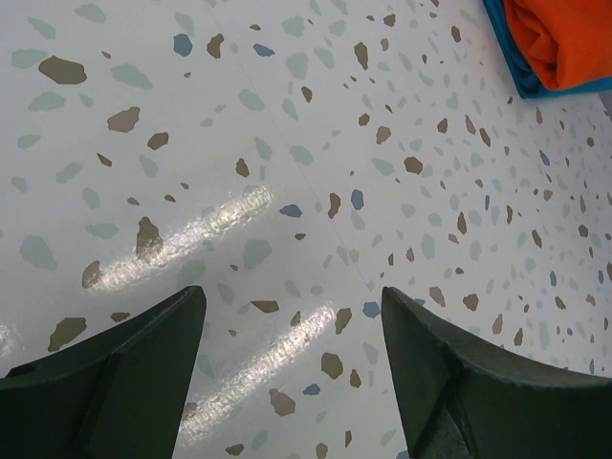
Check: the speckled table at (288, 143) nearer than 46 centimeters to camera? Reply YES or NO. YES
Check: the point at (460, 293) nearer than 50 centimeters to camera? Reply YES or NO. YES
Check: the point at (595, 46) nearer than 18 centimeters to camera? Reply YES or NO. NO
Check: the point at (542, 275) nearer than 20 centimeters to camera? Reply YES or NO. NO
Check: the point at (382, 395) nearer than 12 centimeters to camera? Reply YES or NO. NO
